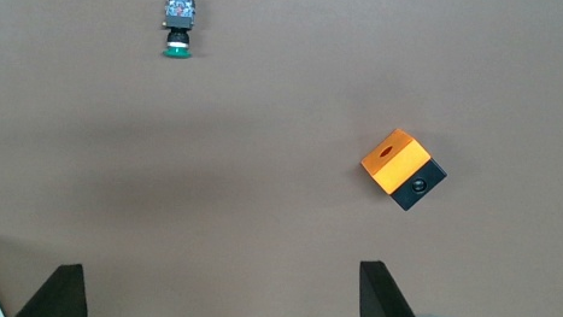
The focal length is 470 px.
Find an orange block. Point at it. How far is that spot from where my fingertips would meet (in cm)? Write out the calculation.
Where the fingertips would meet: at (222, 270), depth ≈ 16.4 cm
Orange block: at (399, 156), depth ≈ 58.5 cm
Ahead = object depth − fingertip depth = 58.5 − 16.4 = 42.1 cm
Right of the fingertips ≈ 19.4 cm
Down from the fingertips ≈ 1.0 cm
Straight-line distance = √(ahead² + right² + down²) = √(42.1² + 19.4² + 1.0²) = 46.4 cm
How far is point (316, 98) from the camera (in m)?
0.65
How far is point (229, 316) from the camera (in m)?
0.70
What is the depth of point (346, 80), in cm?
64.5
